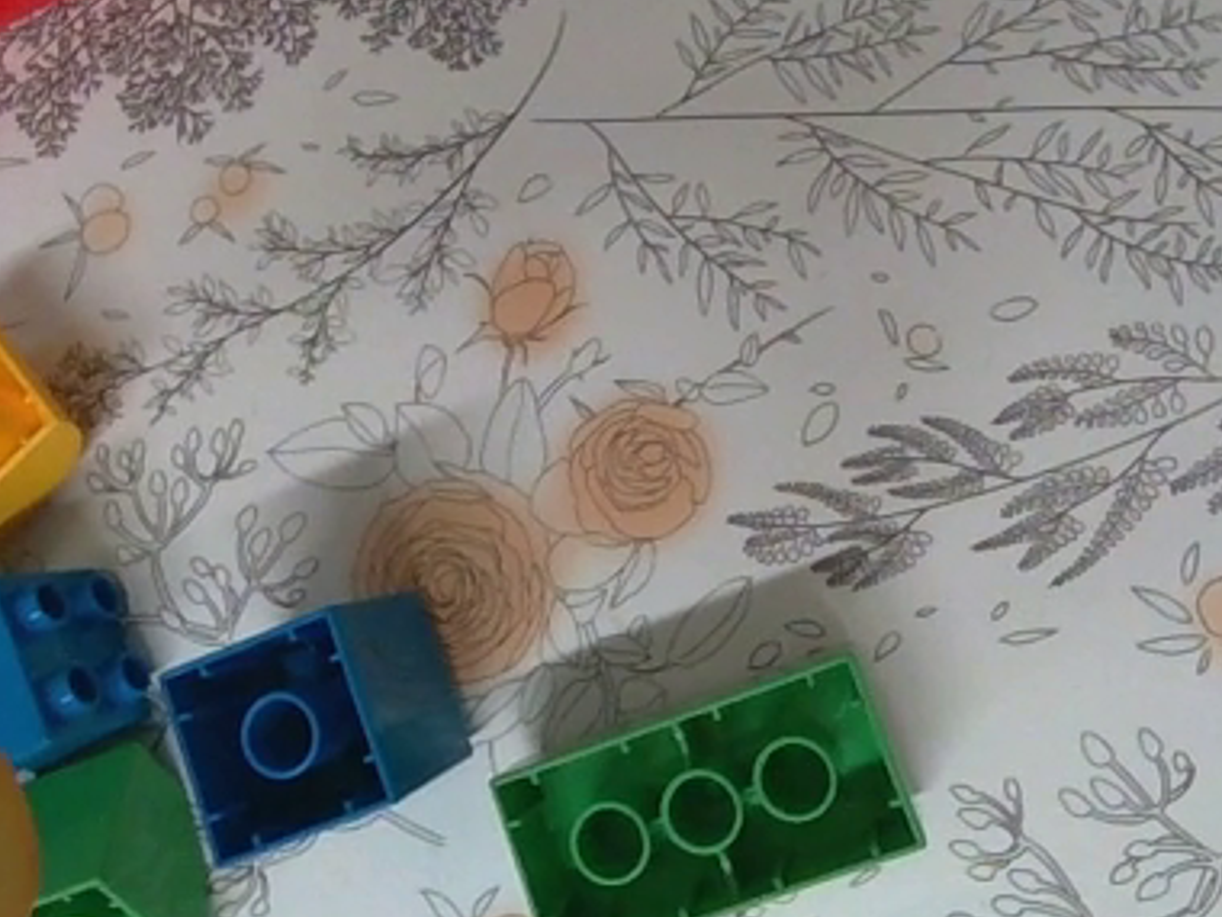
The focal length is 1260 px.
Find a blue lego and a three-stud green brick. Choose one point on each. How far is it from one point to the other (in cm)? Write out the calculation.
Blue lego: pixel (326, 715), depth ≈ 19.6 cm
Three-stud green brick: pixel (770, 793), depth ≈ 20.1 cm
Gap across the image ≈ 7.1 cm
Depth gap = 20.1 - 19.6 = 0.5 cm
Distance = √(gap across the image² + depth gap²) = √(7.1² + 0.5²) = 7.1 cm
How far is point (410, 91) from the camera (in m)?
0.251
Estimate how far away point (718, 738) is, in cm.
21.0
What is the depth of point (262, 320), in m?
0.250
